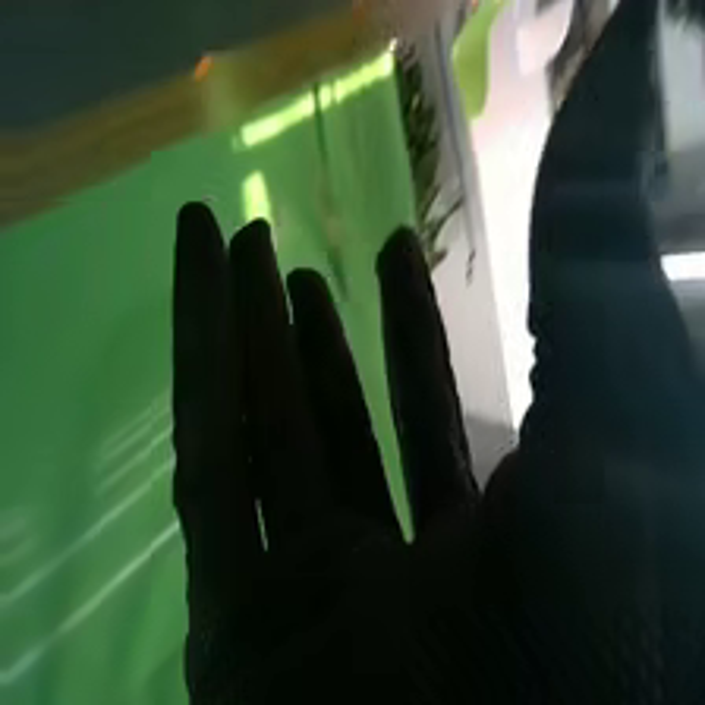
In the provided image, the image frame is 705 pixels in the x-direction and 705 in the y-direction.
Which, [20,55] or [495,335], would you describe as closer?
[20,55]

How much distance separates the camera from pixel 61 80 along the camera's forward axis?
22.2cm

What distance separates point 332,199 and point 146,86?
3.376ft

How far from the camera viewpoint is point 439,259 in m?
3.21

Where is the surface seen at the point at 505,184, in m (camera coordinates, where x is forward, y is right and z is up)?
(2.978, 1.253, 0.785)

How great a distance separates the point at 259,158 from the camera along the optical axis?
3.595 feet

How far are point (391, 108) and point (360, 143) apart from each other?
17.6cm

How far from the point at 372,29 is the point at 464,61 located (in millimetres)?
2716

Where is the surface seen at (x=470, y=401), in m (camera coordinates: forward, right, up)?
(3.289, 1.060, -0.267)

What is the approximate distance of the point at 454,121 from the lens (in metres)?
2.88

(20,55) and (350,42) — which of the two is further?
(350,42)

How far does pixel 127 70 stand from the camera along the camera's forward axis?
0.809 feet

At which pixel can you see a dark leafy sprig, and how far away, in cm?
(423, 143), 293.1 cm

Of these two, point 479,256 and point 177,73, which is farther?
point 479,256

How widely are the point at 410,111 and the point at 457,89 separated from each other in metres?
0.38

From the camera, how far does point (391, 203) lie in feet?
4.67

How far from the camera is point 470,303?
317.2 centimetres

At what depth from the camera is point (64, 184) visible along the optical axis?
326 millimetres
